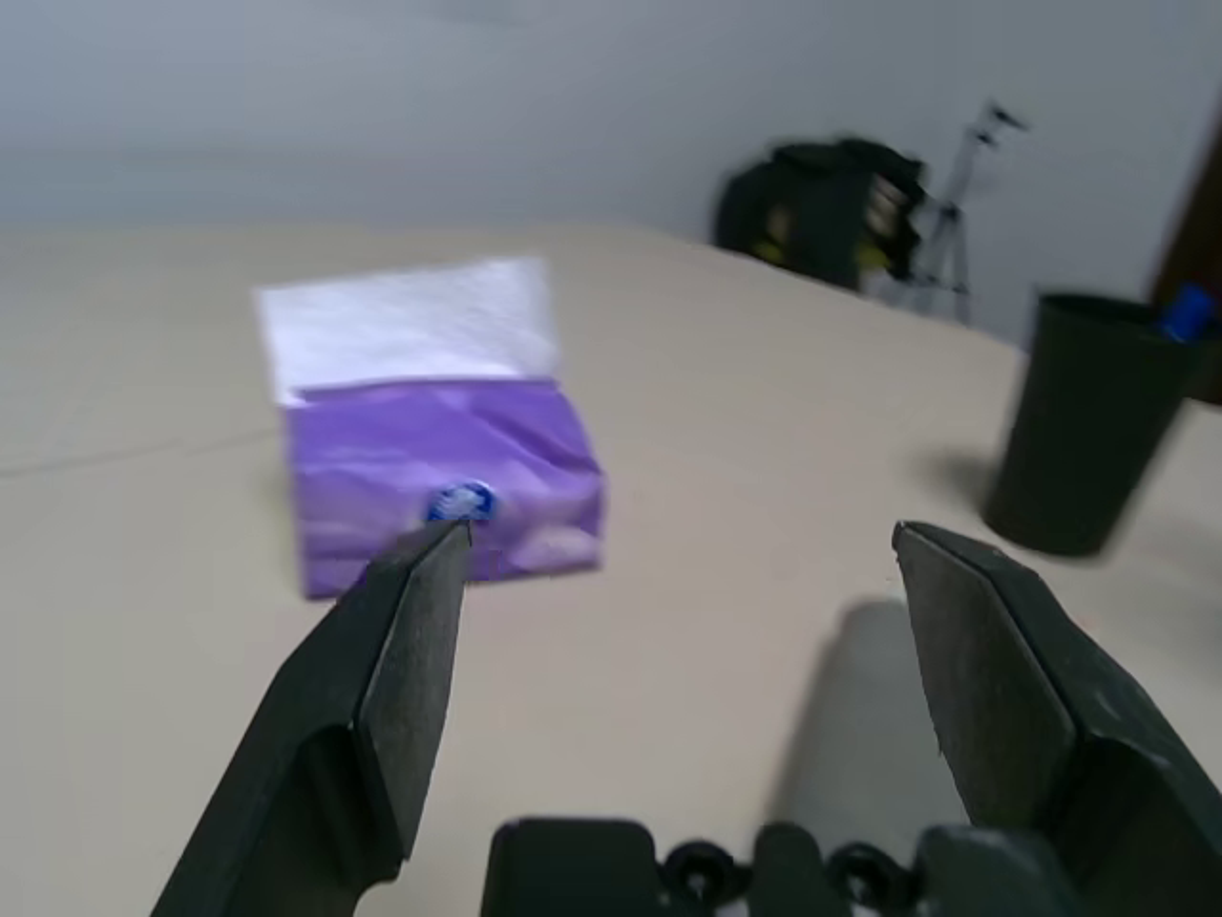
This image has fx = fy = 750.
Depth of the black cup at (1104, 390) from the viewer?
Estimated at 0.318 m.
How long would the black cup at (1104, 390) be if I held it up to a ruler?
I'd put the black cup at (1104, 390) at 0.130 m.
